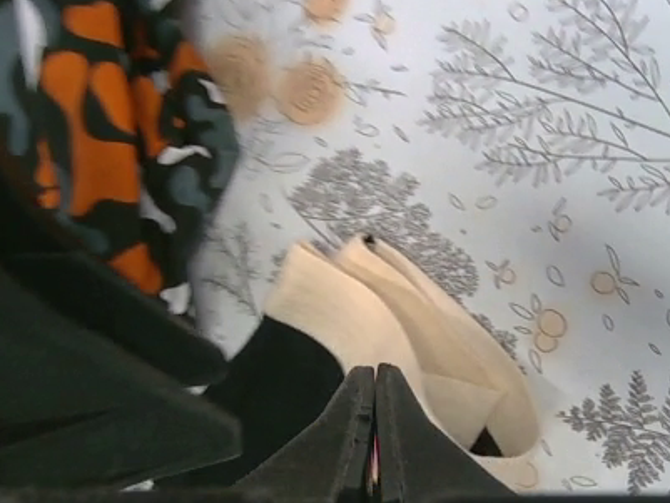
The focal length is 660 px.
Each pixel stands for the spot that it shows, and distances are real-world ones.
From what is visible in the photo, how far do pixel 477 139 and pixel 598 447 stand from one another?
12.6 centimetres

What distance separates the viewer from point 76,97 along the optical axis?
0.891 feet

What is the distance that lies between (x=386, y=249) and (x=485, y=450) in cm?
8.9

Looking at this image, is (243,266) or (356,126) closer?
(356,126)

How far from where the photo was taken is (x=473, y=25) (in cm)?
25.8

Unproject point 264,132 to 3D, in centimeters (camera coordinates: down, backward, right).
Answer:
(-5.2, -30.0, -3.1)

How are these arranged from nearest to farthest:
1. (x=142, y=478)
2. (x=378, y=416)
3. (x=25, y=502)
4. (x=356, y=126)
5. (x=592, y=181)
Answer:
(x=25, y=502), (x=378, y=416), (x=142, y=478), (x=592, y=181), (x=356, y=126)

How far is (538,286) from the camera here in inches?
9.60

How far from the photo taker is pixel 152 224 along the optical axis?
0.290 metres

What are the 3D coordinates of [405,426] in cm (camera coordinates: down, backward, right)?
(2.8, -10.2, 1.1)

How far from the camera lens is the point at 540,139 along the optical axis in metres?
0.245

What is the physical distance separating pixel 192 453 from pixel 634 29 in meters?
0.207

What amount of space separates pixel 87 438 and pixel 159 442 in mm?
19

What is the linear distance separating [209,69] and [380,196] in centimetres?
10.5

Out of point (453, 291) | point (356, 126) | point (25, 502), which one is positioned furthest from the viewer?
point (356, 126)

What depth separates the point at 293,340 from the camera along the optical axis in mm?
275

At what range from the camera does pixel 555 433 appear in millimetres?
239

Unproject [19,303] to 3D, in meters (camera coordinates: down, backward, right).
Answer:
(0.012, -0.158, -0.074)

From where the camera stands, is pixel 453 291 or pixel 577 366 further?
pixel 453 291

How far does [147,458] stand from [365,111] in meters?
0.162

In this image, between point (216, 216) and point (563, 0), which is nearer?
point (563, 0)

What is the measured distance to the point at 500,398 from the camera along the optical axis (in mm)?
246

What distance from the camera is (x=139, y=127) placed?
0.984ft
